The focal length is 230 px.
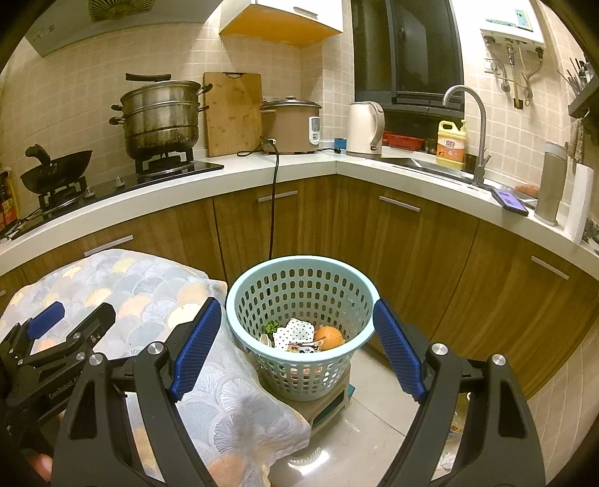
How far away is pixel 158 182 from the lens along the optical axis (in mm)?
505

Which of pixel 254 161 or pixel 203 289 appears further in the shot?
pixel 254 161

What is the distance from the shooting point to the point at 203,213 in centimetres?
55.7

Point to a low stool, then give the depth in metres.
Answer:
(330,405), 0.500 metres

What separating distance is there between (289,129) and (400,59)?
88.5 cm

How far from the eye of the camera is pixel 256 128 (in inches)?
42.42

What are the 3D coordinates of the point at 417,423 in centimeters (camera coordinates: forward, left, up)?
(4.4, -3.4, -5.2)

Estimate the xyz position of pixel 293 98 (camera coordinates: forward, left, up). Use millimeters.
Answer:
(875, 24, 642)

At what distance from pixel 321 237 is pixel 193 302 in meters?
0.650

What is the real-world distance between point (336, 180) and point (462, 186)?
445 mm

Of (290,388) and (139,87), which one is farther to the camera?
(139,87)

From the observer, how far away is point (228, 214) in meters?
0.606

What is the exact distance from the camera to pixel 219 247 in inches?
24.72

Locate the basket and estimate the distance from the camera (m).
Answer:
(300,270), 0.514 m

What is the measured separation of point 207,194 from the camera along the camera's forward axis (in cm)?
53.5

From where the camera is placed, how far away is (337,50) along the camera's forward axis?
0.986 m

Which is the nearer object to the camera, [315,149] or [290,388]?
[290,388]

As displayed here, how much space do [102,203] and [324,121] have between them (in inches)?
45.10

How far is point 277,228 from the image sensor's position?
73.8cm
